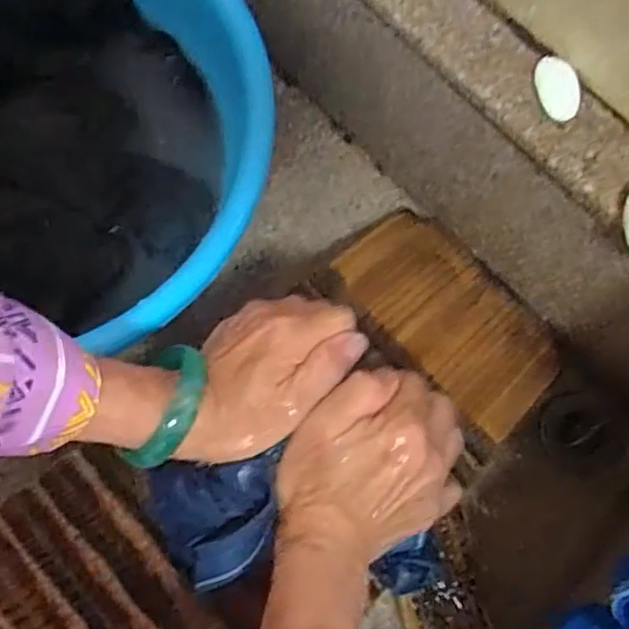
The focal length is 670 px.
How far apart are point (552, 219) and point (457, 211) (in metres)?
0.097

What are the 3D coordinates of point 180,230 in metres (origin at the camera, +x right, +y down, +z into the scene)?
(-0.094, -0.059, 0.468)

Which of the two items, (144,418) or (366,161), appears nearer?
(144,418)

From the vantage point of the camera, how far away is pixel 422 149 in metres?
0.486

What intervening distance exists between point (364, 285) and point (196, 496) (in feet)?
0.675

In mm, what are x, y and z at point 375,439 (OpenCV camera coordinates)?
(30, 60, 322)

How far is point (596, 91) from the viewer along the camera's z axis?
0.374 metres

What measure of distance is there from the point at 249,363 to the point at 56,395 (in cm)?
9.0

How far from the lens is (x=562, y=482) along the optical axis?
0.493 metres

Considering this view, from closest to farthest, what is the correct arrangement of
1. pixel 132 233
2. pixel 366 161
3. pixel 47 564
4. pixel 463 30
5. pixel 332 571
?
1. pixel 332 571
2. pixel 47 564
3. pixel 463 30
4. pixel 132 233
5. pixel 366 161

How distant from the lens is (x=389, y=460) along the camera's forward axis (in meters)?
0.323

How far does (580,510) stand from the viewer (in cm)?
48.7

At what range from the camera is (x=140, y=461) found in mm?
320

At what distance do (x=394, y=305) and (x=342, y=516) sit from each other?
0.628 ft

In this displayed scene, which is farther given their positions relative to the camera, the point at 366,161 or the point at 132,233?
the point at 366,161

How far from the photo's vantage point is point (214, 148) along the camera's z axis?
0.487m

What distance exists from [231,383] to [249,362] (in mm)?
13

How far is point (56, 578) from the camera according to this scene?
32.8 centimetres

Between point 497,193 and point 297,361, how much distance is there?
201 millimetres

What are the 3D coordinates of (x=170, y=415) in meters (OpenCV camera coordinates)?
(-0.068, 0.048, 0.315)

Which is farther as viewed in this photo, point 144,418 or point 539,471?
point 539,471

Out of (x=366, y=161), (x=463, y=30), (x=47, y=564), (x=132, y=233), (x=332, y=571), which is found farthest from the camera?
(x=366, y=161)

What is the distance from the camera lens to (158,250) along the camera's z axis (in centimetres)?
46.6
